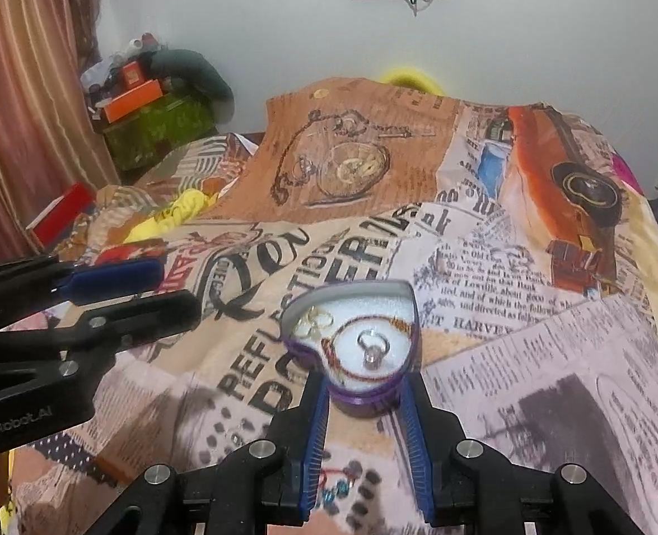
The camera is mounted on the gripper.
### What distance is pixel column 267, row 77 from the camera at in centimetres?
Looks like 146.4 cm.

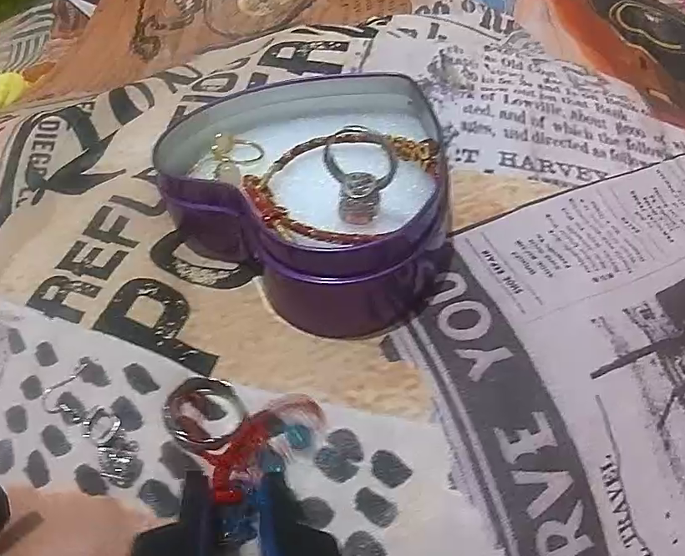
### What distance is the newsprint blanket near column 660, row 346 from the camera at in centimetres?
Looks like 13.7 cm.

